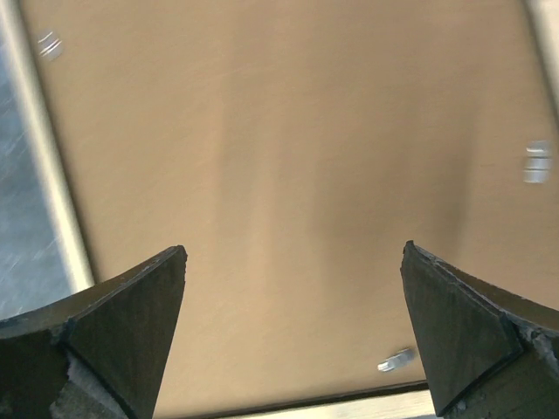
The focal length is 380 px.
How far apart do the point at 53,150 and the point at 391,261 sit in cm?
25.7

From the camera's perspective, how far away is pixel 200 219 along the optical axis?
26.0cm

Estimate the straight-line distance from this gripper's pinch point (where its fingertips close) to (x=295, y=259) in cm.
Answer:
9.6

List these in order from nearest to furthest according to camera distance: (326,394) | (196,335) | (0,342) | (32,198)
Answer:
(0,342) < (326,394) < (196,335) < (32,198)

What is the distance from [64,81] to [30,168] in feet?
0.24

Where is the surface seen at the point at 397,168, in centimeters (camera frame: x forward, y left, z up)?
(22.2, -7.1, 2.5)

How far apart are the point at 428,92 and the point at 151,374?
0.20m

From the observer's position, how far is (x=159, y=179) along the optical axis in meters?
0.27

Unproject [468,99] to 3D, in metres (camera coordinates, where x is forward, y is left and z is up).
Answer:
(0.208, -0.107, 0.063)

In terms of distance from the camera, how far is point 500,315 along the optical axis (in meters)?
0.08

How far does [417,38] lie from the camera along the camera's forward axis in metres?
0.21

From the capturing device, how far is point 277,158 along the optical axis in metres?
0.24

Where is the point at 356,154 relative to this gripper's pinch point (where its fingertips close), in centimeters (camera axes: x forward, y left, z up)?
(7.9, -4.2, 5.0)

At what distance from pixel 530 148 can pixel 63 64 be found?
12.39 inches

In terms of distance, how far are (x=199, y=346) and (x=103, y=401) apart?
0.620ft

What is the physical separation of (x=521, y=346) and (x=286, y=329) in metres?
0.19

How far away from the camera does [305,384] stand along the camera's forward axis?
0.25 metres

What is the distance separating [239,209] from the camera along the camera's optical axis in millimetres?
251

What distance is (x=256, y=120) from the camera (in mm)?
244

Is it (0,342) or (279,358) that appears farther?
(279,358)

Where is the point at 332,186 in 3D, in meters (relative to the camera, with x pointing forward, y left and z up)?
(0.233, -0.033, 0.014)

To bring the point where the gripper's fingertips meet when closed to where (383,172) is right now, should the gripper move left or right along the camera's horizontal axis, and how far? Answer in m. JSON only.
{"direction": "right", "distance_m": 0.057}

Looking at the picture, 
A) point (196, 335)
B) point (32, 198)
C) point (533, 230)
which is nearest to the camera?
point (533, 230)

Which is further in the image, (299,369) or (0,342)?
(299,369)

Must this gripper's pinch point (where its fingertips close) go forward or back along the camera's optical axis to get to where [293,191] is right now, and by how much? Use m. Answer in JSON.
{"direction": "forward", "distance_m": 0.091}

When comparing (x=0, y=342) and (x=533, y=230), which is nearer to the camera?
(x=0, y=342)

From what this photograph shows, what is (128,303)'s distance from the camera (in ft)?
0.33
